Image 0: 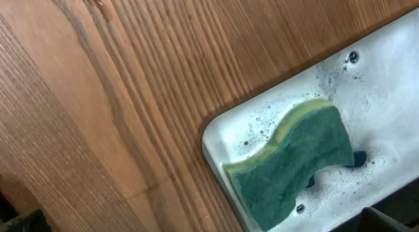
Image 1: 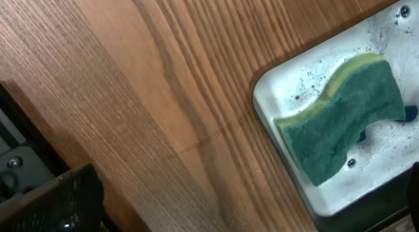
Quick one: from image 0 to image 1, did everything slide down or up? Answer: up
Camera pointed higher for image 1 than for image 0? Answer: no
